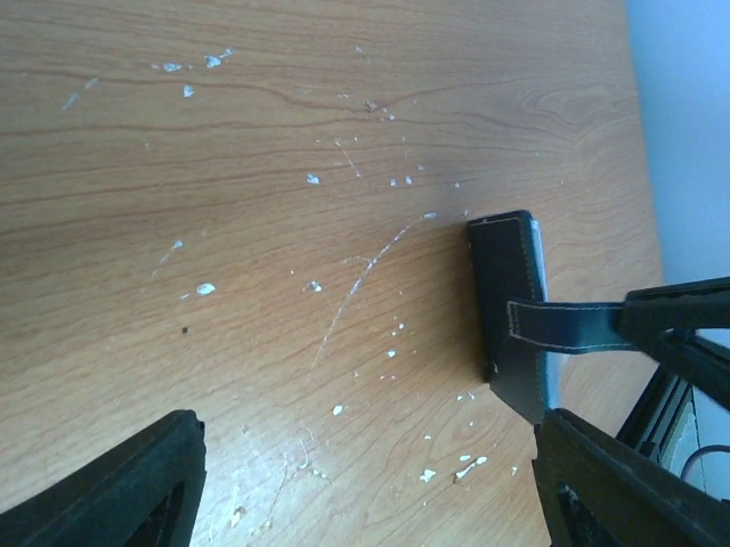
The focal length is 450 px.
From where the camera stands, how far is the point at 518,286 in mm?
237

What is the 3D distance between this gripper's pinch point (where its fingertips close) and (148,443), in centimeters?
4.3

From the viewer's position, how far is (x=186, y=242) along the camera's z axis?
15.5 centimetres

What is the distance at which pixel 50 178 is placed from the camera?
5.07 inches

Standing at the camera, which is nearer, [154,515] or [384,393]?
[154,515]

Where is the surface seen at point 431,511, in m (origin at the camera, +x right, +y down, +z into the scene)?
(0.038, 0.126, 0.237)

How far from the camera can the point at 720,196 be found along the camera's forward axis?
55.6 cm

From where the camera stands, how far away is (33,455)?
12.2cm

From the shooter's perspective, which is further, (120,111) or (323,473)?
(323,473)

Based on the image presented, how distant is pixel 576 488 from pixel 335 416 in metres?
0.129

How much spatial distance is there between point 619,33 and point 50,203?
1.972 feet

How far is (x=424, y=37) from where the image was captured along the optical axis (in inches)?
10.11

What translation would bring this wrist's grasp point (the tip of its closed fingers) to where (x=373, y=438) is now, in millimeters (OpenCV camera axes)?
(4, 43, 116)

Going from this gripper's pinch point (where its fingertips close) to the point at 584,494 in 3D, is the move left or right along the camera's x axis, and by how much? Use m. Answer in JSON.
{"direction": "right", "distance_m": 0.038}

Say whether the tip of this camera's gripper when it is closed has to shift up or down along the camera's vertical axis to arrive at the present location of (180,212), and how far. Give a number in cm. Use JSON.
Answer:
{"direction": "up", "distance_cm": 5.6}

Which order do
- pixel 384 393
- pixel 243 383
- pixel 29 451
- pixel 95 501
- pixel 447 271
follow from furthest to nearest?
pixel 447 271 → pixel 384 393 → pixel 243 383 → pixel 29 451 → pixel 95 501

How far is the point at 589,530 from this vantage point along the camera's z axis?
0.079 m

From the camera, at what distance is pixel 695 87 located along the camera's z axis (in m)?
0.544

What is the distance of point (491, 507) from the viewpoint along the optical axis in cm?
27.5

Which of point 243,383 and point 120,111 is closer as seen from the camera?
point 120,111

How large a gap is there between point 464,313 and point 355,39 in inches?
6.35

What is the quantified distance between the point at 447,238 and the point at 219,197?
140mm

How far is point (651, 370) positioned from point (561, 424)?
21.15 inches

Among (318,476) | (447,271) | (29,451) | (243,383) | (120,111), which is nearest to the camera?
(29,451)

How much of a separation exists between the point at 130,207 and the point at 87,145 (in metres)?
0.022

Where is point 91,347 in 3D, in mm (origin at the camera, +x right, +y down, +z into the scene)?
(-81, 22, 134)

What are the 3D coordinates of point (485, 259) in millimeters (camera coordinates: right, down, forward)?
(73, -9, 263)
